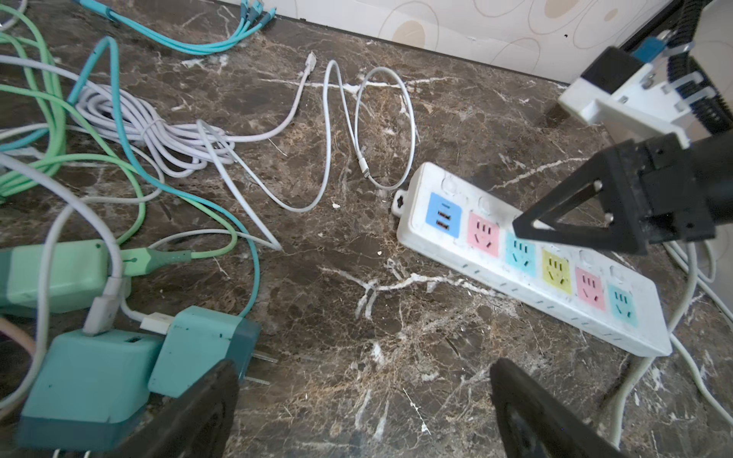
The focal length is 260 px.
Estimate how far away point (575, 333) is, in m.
0.265
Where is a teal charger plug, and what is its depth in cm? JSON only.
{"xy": [199, 348], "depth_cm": 14.0}
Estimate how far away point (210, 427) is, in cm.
8.1
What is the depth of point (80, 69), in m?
0.211
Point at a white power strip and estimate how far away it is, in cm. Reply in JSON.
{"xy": [527, 270], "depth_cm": 23.7}
